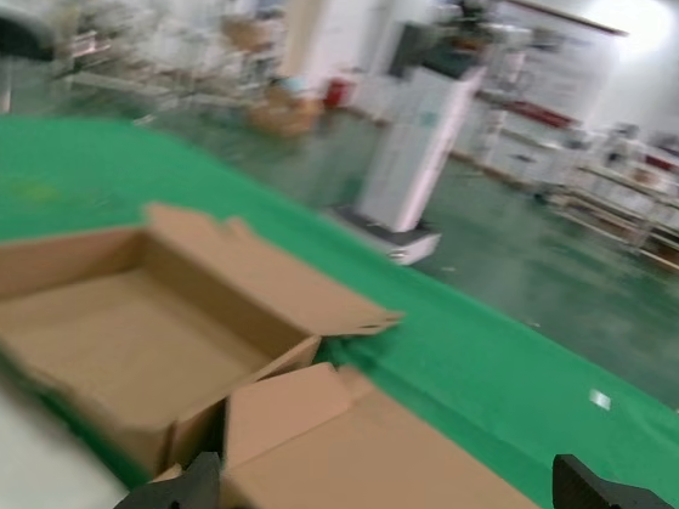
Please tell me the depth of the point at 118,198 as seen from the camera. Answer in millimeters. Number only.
695
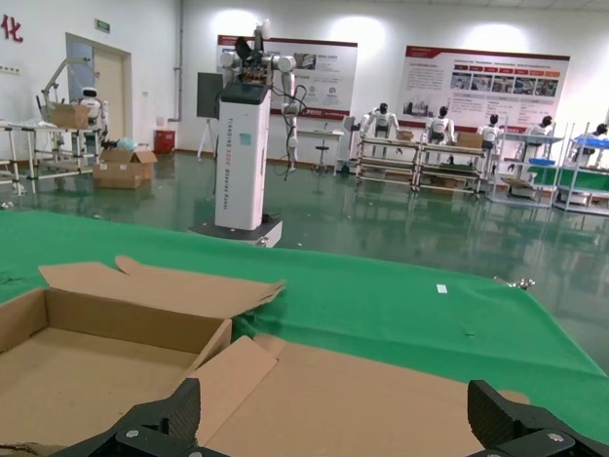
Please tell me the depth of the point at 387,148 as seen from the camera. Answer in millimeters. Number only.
6202
